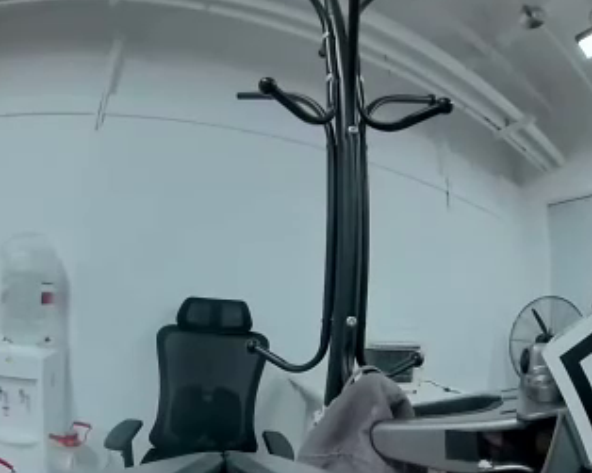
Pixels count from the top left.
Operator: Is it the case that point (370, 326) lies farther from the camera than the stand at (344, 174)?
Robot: Yes.
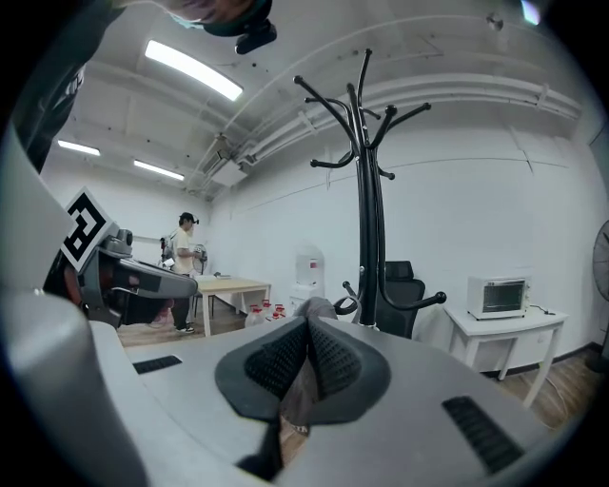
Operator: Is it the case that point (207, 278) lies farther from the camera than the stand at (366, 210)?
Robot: Yes.
